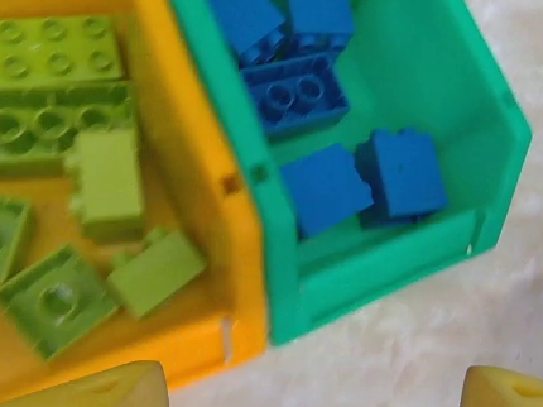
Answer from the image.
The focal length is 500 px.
Moving the green plastic bin at [416, 67] horizontally to reach the lime green brick at [144, 279]: right or left? -> left
the spot where the lime green brick at [144, 279] is: what camera-relative move (left/right, up/down, forward/back) gets the blue brick at [298, 96] there? In mm, please. -> left 55 millimeters, down 78 millimeters, back 49 millimeters
right or left: where does the blue lego at [326, 187] have to go to get to the green plastic bin at [416, 67]? -> right
Toward the blue lego at [326, 187], does the lime green brick at [144, 279] need to move up or down in the image? -> up
Would you say the lime green brick at [144, 279] is narrower than 9 millimeters? -> no
To be placed on the blue lego at [326, 187], does the green plastic bin at [416, 67] have to go down or up in the frame? -> down
